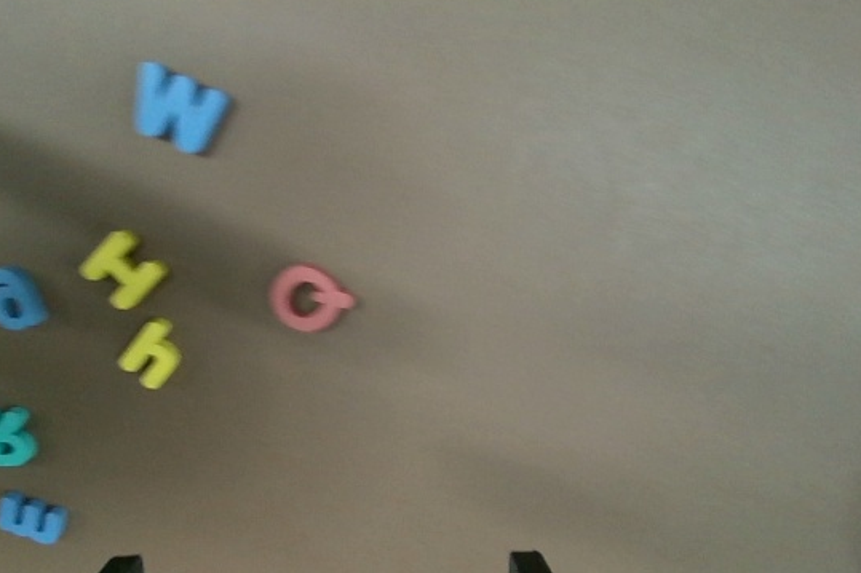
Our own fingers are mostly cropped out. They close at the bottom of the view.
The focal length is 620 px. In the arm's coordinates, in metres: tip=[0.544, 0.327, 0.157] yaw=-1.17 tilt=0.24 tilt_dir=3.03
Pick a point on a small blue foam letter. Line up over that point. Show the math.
Small blue foam letter: pixel (182, 110)
Going straight down, the gripper lands at: (381, 354)
Gap right in the picture ≈ -0.089 m
Gap up in the picture ≈ 0.118 m
Picture right, in the arm's axes = (cos(yaw), sin(yaw)) = (cos(-1.17), sin(-1.17)) = (0.390, -0.921)
Picture up, in the arm's axes = (-sin(yaw), cos(yaw)) = (0.921, 0.390)
Move = gap right · picture right + gap up · picture up = -0.089 · (0.390, -0.921) + 0.118 · (0.921, 0.390) = (0.074, 0.128) m
Target = tip + move = (0.544, 0.327) + (0.074, 0.128) = (0.618, 0.455) m
Length of the move = √(0.074² + 0.128²) = 0.148 m
Lined up before the move (within 0.02 m)? 0.148 ≥ 0.02, so no
